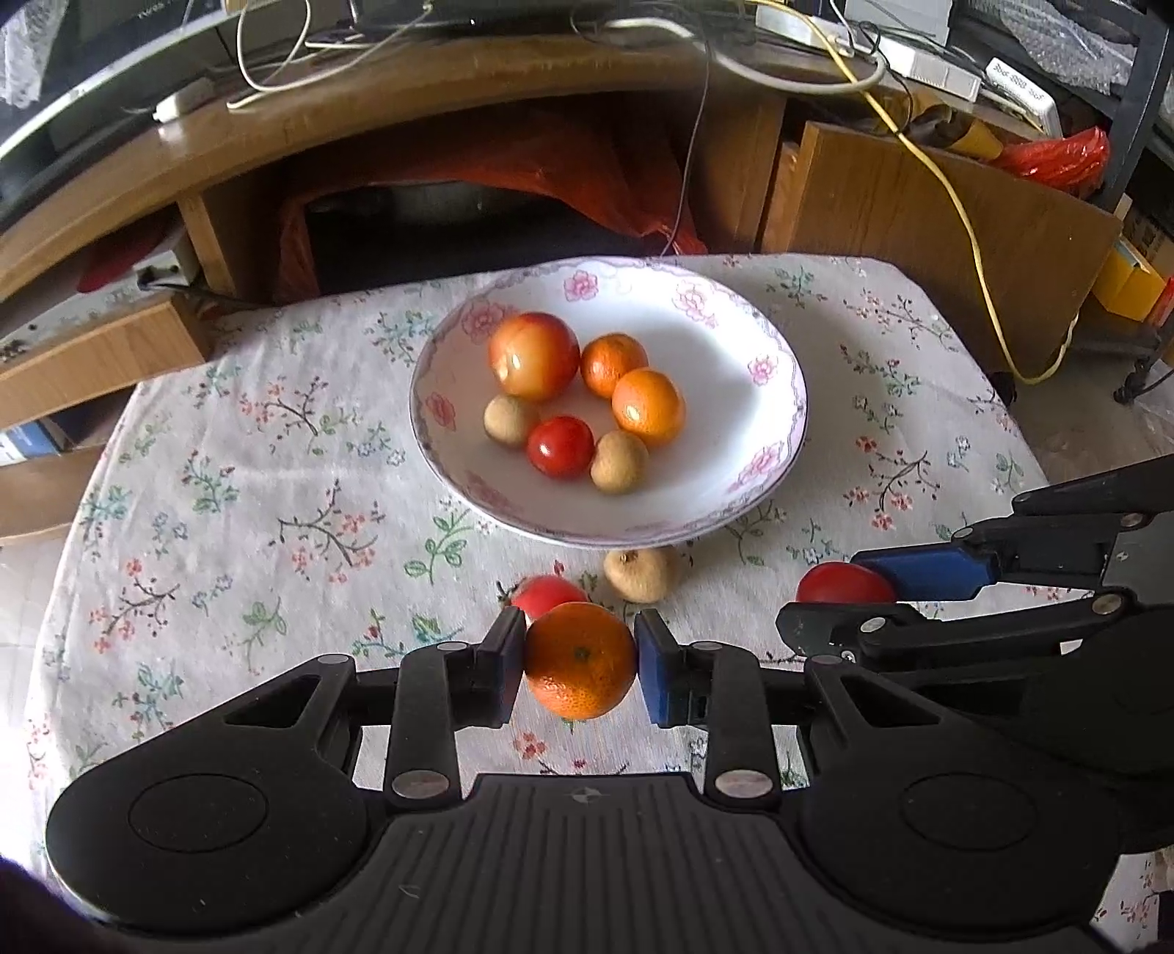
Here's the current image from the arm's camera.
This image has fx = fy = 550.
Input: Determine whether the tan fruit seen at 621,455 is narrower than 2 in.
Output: Yes.
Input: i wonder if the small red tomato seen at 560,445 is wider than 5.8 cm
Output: No.
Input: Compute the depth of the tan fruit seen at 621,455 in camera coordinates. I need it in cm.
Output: Depth: 22.7 cm.
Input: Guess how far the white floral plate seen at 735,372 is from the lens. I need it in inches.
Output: That's 10.8 in.
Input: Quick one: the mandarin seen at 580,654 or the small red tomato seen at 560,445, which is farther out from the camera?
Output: That's the small red tomato.
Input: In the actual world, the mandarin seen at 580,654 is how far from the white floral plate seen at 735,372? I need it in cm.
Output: roughly 18.8 cm
